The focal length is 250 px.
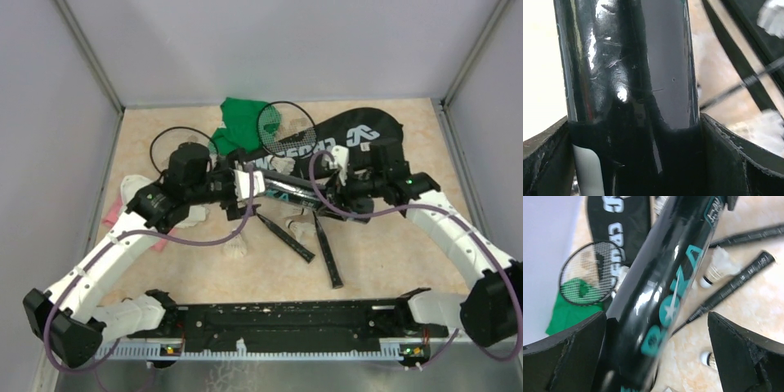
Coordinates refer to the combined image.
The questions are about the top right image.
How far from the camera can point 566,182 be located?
0.395 ft

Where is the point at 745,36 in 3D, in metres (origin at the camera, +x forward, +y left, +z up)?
(0.327, -0.121, 0.082)

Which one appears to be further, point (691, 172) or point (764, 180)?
point (691, 172)

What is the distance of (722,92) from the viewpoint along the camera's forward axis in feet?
1.060

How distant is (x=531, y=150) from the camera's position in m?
0.089

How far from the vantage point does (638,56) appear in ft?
0.318

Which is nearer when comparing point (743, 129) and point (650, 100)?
point (650, 100)

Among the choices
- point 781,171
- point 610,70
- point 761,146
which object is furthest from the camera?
point 761,146

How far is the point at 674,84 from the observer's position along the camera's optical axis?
104mm

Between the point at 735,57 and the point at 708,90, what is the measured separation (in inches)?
2.26

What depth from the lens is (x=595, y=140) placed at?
0.102 metres

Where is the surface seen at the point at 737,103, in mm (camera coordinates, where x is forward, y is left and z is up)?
(321, -107, -6)

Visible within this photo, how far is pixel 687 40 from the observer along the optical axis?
0.110 meters

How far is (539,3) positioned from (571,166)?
31.0cm

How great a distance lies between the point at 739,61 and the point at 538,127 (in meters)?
0.278

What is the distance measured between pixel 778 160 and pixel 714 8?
294 millimetres

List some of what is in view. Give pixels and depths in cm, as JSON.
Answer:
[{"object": "tube", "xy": [634, 59], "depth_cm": 9.7}]

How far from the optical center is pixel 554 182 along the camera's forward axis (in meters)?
0.105
